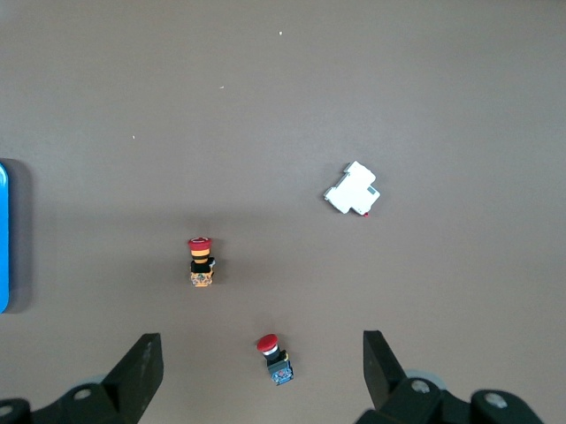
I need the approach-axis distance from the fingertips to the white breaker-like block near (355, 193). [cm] Roughly 38.4 cm.
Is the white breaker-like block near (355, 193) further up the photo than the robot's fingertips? Yes.
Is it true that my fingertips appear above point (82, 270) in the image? No.
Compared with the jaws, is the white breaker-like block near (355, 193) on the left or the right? Right.
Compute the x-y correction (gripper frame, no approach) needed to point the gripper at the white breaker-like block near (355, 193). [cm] Right by 12.5 cm, up by 4.6 cm.
